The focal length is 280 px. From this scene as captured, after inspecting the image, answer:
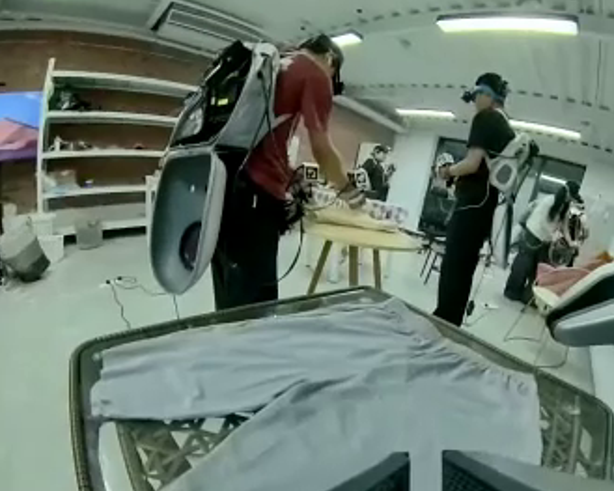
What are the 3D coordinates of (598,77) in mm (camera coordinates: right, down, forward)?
(2905, -2213, 1964)

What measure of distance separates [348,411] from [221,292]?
2.787 ft

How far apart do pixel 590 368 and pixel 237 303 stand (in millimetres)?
2474

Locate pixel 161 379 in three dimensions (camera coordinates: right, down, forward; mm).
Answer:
(-186, 149, 328)

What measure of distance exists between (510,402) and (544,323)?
280.2 cm

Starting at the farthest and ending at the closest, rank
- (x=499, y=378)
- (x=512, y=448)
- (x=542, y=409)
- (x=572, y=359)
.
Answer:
1. (x=572, y=359)
2. (x=499, y=378)
3. (x=542, y=409)
4. (x=512, y=448)

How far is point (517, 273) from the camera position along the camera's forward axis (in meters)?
2.709

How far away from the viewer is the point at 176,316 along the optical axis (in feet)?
6.201

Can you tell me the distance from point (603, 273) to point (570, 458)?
9.70 inches

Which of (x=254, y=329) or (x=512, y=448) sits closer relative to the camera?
(x=512, y=448)

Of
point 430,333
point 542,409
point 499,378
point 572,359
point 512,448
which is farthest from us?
point 572,359

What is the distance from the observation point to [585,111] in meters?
2.643

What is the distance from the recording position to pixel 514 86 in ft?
10.599

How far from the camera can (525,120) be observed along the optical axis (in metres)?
3.578

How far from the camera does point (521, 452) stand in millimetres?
195

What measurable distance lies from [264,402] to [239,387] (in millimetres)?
47

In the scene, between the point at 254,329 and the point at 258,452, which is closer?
the point at 258,452

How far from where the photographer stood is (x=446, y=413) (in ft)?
0.883

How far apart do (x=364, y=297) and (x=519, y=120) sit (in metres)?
4.831

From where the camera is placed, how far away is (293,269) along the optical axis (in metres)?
3.104

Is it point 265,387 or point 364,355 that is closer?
point 265,387

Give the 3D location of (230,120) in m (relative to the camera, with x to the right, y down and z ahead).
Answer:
(-0.247, -0.384, 0.921)

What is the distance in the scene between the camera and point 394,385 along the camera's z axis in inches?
12.65
